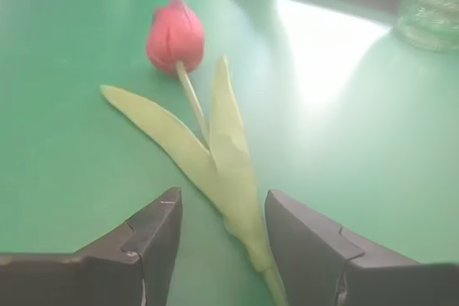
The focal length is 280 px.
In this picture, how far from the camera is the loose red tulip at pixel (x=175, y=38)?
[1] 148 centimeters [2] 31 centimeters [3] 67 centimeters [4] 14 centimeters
[4] 14 centimeters
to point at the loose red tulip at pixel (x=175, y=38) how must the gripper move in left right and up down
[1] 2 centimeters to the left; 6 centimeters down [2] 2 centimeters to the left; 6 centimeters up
[2] 2 centimeters to the left; 6 centimeters up
